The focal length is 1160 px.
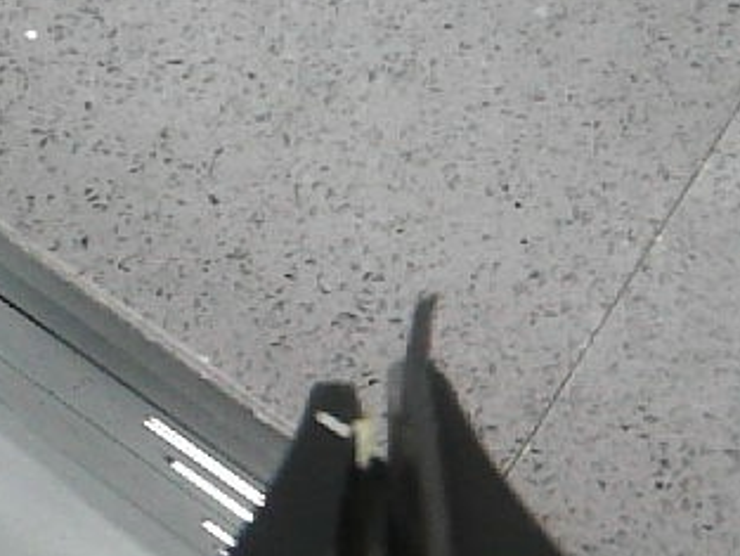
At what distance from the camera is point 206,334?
0.973ft

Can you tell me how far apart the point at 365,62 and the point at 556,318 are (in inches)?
3.58

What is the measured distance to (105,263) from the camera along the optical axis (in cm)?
30.3

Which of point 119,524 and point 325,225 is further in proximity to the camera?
point 119,524

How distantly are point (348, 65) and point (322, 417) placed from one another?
234 millimetres

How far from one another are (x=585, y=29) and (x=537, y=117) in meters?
0.033

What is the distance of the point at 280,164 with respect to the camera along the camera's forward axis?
1.033 ft

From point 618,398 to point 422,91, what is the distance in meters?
0.099

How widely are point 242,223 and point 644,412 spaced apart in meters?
0.112

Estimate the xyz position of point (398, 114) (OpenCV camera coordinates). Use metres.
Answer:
(0.008, -0.045, 0.322)

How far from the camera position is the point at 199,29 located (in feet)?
1.086

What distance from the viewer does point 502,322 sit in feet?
0.982

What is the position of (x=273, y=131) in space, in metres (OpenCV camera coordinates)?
(-0.027, -0.040, 0.319)

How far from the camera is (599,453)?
0.943ft

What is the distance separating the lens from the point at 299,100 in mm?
323

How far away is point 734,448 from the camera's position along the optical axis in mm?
289

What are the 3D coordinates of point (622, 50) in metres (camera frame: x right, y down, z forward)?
(0.073, -0.065, 0.331)

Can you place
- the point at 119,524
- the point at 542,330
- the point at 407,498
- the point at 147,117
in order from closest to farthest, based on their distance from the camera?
1. the point at 407,498
2. the point at 542,330
3. the point at 147,117
4. the point at 119,524

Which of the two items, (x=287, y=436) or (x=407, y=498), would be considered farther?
(x=287, y=436)

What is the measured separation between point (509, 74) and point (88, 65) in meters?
0.120

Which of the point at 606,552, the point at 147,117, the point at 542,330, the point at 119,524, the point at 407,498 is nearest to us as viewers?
the point at 407,498

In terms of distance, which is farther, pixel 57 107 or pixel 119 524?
pixel 119 524

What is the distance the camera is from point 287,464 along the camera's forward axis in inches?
3.83
